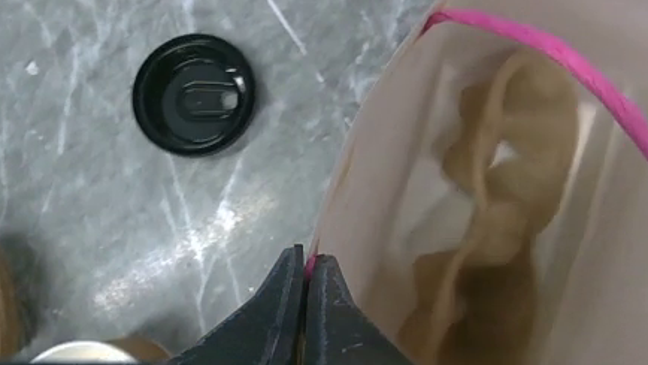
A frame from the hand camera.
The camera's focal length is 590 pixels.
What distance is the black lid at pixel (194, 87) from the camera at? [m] 0.426 m
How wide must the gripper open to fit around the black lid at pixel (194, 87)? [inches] 3.4 in
